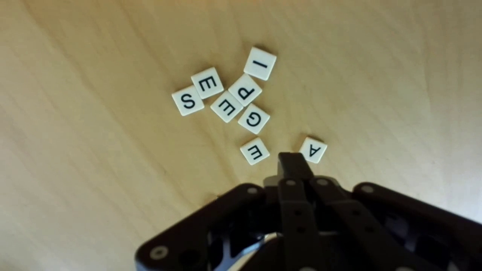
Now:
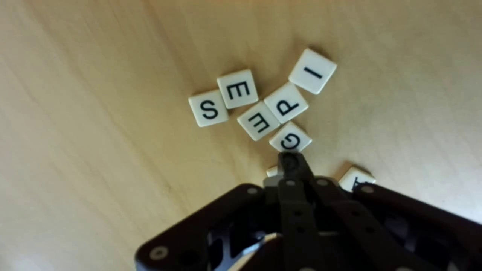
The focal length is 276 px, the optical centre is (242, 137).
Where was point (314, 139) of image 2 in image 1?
[272, 115]
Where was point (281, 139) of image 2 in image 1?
[246, 118]
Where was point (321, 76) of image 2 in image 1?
[267, 66]
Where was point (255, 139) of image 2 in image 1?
[226, 121]
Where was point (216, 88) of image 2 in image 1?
[191, 84]
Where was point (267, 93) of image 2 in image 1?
[230, 84]
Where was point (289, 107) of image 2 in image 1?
[247, 93]
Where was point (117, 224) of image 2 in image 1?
[124, 210]
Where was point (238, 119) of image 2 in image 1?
[211, 106]
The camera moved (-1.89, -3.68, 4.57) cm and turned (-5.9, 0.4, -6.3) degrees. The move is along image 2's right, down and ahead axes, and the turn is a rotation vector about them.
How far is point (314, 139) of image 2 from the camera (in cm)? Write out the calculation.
In image 1: (272, 115)
Lens distortion: small
With the camera's turn undone = (272, 115) rotated by (5.9, -0.4, 6.3) degrees = (274, 90)
Parallax in y = 90 - 139 = -49 px
Pixels from centre = 90 - 137 = -47 px
Depth = (focal length * move down - pixels from centre * move ahead) / parallax = (276 * (-3.68) - (-47) * 4.57) / (-49) = (-1015.68 - (-214.79)) / (-49) = -800.89 / (-49) = 16.3 cm
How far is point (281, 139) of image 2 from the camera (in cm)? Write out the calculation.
In image 1: (246, 118)
Lens distortion: small
With the camera's turn undone = (246, 118) rotated by (5.9, -0.4, 6.3) degrees = (248, 90)
Parallax in y = 90 - 139 = -49 px
Pixels from centre = 90 - 137 = -47 px
Depth = (focal length * move down - pixels from centre * move ahead) / parallax = (276 * (-3.68) - (-47) * 4.57) / (-49) = (-1015.68 - (-214.79)) / (-49) = -800.89 / (-49) = 16.3 cm
